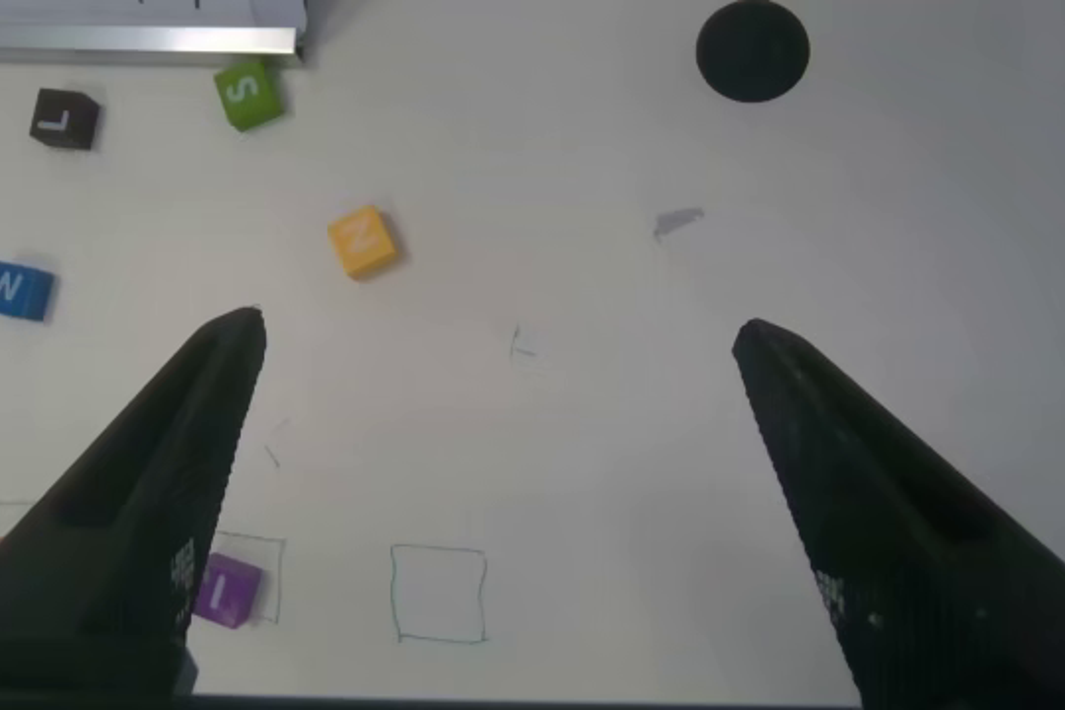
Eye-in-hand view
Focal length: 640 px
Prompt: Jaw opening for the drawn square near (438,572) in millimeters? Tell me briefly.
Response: Looks like 47 mm.

